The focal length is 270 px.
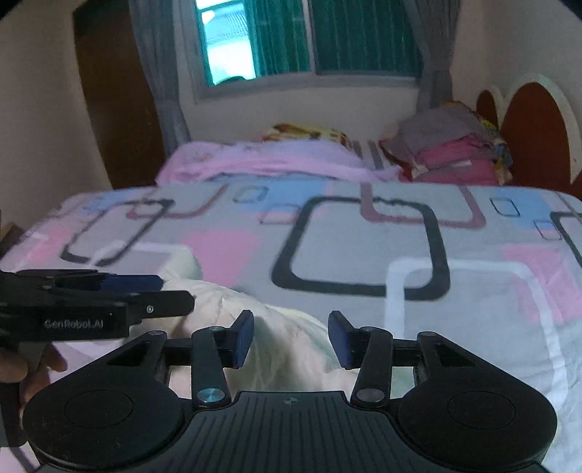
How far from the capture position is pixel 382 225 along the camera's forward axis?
0.438 meters

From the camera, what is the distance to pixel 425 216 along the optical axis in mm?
445

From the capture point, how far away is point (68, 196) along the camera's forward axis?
5.851 feet

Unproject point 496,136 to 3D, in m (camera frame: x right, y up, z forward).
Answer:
(1.005, 0.565, 0.977)

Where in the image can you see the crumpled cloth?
[284, 338]

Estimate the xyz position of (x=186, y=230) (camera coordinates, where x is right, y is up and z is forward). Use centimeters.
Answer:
(-20.8, 3.9, 49.4)

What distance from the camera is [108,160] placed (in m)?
2.026

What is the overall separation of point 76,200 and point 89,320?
0.938 meters

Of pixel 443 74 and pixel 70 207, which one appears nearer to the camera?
pixel 70 207

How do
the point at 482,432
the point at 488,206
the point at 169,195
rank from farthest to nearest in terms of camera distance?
the point at 169,195
the point at 488,206
the point at 482,432

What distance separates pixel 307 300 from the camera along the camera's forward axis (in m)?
0.338

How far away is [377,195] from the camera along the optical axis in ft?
1.689

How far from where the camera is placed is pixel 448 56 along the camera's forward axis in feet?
3.846

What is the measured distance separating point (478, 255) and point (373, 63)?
1.645 metres

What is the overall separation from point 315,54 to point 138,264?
1.718 meters

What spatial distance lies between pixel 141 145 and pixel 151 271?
2.029 m

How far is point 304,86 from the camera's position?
156.8cm

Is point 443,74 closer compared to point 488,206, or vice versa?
point 488,206
